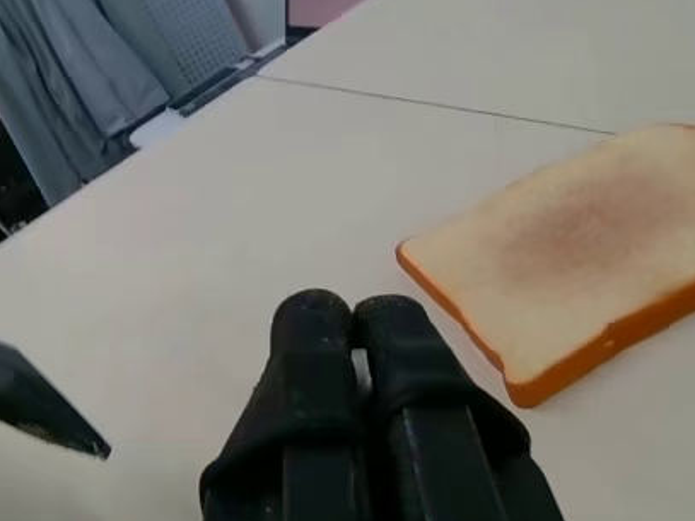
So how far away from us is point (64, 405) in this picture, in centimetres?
16 centimetres.

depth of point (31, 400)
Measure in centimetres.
16 centimetres.

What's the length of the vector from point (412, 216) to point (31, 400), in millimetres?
221 millimetres.

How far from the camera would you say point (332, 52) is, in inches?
23 inches.

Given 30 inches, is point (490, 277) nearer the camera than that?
Yes.

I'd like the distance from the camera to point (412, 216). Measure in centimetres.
34 centimetres.

